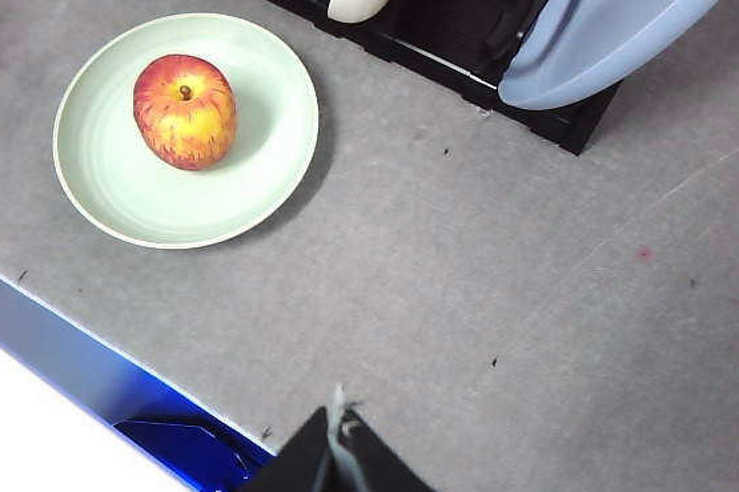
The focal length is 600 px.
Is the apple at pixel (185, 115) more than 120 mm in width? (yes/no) No.
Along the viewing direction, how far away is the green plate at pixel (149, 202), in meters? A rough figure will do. 0.45 m.
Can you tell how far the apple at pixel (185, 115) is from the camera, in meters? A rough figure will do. The depth is 0.40 m.
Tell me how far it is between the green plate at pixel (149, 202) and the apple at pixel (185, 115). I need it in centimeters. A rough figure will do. Estimated: 8 cm.
